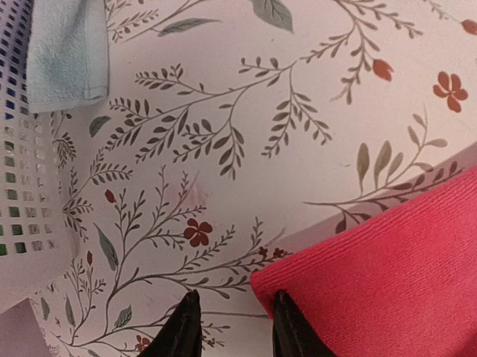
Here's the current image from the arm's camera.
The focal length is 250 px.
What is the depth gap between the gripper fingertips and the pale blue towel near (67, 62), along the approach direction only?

9.1 cm.

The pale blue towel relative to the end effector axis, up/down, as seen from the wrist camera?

9.8 cm up.

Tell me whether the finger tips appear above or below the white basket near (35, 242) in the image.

Below.

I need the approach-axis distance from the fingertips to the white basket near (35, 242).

2.5 cm.

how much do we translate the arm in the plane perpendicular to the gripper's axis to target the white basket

12.1 cm to the left and 0.1 cm up.

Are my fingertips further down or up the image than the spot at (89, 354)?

Up.

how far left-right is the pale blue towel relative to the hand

11.5 cm to the left.

